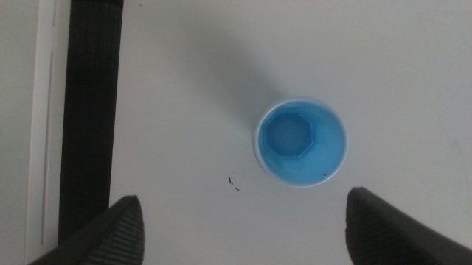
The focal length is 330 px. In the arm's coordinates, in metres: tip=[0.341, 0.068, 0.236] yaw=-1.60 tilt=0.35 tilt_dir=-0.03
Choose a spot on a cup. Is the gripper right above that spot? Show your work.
Cup: pixel (300, 143)
Going straight down, the gripper lands at: (241, 160)
Gap right in the image ≈ 0.059 m
Gap up in the image ≈ 0.016 m
Image right, in the arm's axes = (cos(yaw), sin(yaw)) = (cos(-1.60), sin(-1.60)) = (-0.029, -1.000)
Image up, in the arm's axes = (-sin(yaw), cos(yaw)) = (1.000, -0.029)
Move = gap right * image right + gap up * image up = 0.059 * (-0.029, -1.000) + 0.016 * (1.000, -0.029) = (0.014, -0.059) m
Target = tip + move = (0.341, 0.068) + (0.014, -0.059) = (0.355, 0.009) m
Distance to move = sqrt(0.014^2 + (-0.059)^2) = 0.061 m
Lined up (within 0.02 m)? 0.061 >= 0.02, so no
